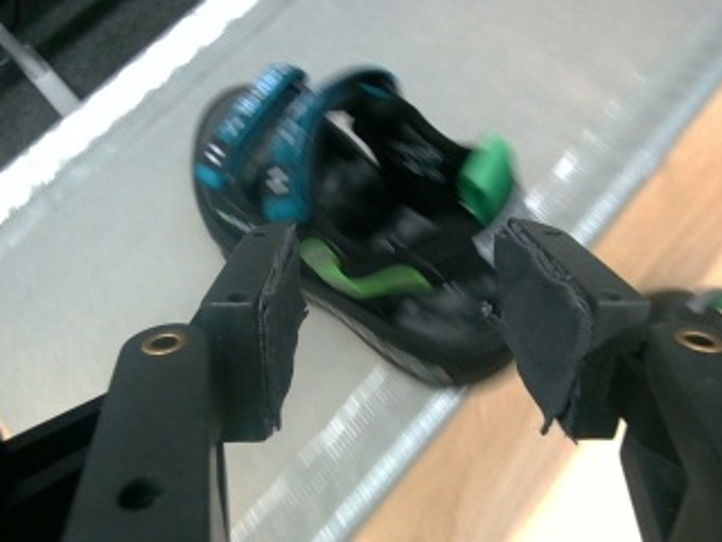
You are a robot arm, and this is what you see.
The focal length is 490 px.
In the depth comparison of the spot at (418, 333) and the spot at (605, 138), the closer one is the spot at (418, 333).
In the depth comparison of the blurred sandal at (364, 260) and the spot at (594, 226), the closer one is the blurred sandal at (364, 260).
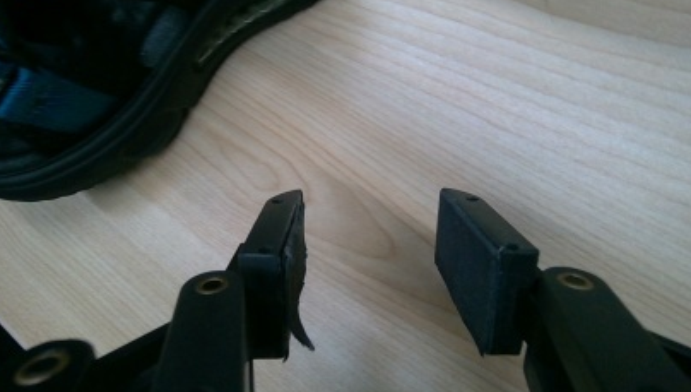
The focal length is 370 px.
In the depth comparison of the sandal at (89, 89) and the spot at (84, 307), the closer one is the sandal at (89, 89).
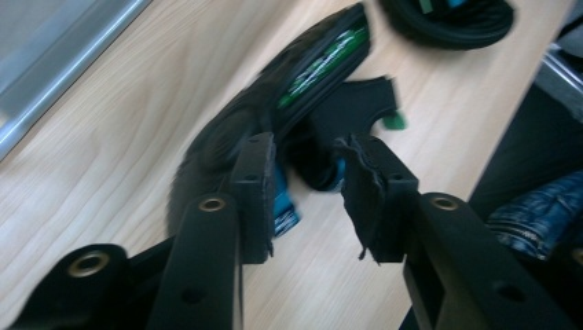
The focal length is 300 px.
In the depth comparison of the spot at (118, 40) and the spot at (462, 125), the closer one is the spot at (118, 40).
